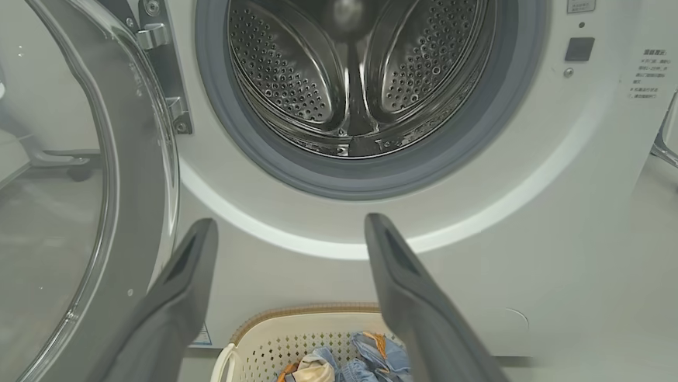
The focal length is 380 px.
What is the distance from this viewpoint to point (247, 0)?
611 millimetres

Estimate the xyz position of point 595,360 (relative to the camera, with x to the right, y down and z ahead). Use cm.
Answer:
(38.5, 25.7, 62.6)

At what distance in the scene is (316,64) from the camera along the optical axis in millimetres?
674

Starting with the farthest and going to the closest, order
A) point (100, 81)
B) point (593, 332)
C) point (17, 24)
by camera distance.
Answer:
1. point (593, 332)
2. point (100, 81)
3. point (17, 24)

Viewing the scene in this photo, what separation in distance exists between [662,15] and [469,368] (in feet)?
1.351

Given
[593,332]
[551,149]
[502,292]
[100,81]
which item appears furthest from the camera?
[593,332]

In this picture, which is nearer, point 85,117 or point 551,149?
point 85,117

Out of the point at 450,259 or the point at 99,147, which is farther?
the point at 450,259

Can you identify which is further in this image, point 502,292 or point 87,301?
point 502,292

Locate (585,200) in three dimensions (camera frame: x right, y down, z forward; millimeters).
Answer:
(260, 10, 440)

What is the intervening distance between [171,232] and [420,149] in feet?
0.938

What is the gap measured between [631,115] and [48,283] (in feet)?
1.689

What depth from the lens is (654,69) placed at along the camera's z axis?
1.208ft

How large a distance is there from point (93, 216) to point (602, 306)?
805 millimetres

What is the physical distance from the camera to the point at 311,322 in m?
0.504

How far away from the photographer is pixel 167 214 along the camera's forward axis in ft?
0.833

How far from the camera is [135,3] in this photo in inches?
12.77

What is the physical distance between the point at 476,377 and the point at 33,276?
0.274 metres

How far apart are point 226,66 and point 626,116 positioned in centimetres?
38.7

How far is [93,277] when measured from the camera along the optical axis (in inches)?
10.24

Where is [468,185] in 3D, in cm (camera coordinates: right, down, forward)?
(14.2, -0.6, 44.7)

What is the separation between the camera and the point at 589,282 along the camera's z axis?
1.663 ft

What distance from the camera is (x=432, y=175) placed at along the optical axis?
436mm
